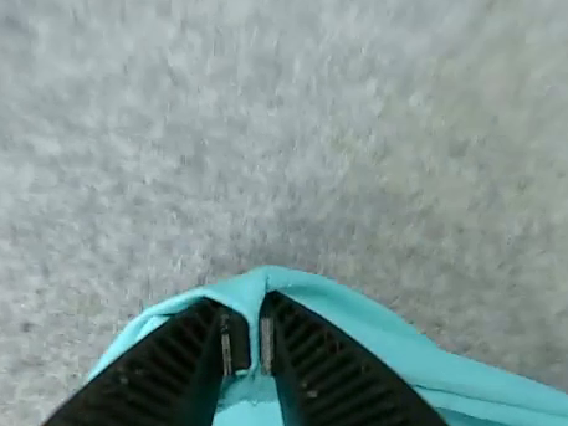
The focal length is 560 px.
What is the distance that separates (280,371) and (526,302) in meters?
0.188

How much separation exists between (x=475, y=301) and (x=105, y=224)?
0.166m

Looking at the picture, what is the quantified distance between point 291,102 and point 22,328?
14.4 centimetres

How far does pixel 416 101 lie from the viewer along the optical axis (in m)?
0.258

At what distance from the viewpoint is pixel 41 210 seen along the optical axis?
22.4 centimetres

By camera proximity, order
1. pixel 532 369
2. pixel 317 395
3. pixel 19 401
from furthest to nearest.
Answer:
pixel 532 369
pixel 19 401
pixel 317 395

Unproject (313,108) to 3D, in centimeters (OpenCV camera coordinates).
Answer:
(1.3, -4.6, 24.8)

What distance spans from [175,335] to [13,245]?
137mm

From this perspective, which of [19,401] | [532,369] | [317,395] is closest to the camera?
[317,395]

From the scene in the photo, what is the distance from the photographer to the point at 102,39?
0.761 feet

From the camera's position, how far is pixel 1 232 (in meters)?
0.220

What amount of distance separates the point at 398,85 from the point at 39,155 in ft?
0.516

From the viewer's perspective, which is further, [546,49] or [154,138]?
[546,49]

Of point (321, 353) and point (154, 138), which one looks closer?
point (321, 353)

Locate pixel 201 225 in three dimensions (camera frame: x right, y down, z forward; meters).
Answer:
(-0.035, 0.005, 0.236)

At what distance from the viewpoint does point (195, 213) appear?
0.774 ft

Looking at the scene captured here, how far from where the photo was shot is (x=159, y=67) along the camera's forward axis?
236 mm

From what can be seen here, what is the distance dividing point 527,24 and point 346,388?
9.30 inches

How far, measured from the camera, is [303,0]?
0.819 feet

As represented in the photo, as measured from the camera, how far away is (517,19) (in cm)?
27.1

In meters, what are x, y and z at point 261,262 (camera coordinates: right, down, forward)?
(-0.010, 0.021, 0.241)

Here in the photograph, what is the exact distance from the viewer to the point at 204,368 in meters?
0.106

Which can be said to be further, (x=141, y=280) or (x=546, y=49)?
(x=546, y=49)
